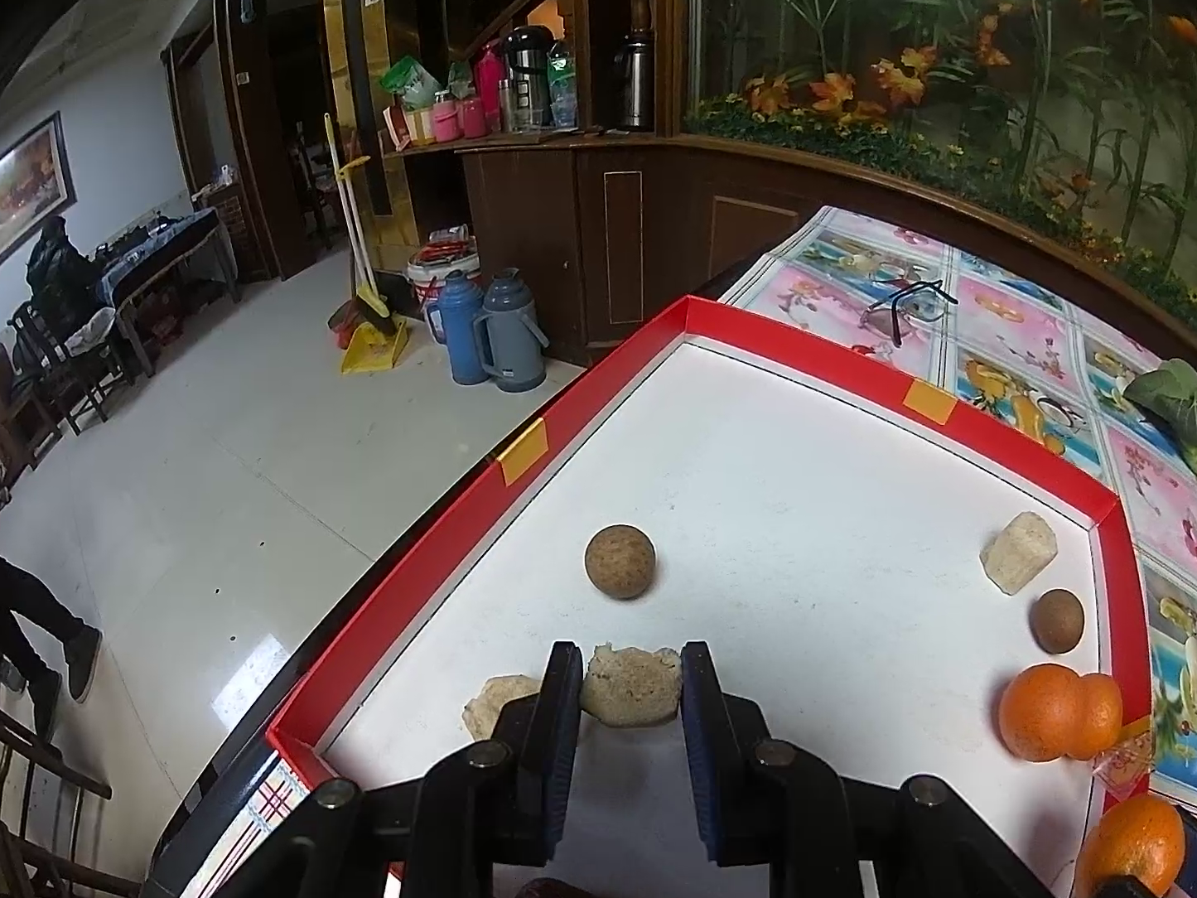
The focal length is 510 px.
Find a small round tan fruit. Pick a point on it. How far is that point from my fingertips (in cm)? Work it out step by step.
Where the fingertips would meet: at (628, 658), depth ~ 13.1 cm
Small round tan fruit: at (619, 557), depth ~ 15.1 cm
Forward = object depth - fingertip depth = 15.1 - 13.1 = 2.0 cm
Right of the fingertips ~ -0.3 cm
Down from the fingertips ~ -2.5 cm
Distance = sqrt(forward**2 + right**2 + down**2) = sqrt(2.0**2 + (-0.3)**2 + (-2.5)**2) = 3.2 cm
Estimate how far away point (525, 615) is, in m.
0.158
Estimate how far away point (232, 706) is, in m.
0.864
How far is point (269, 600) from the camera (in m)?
1.040
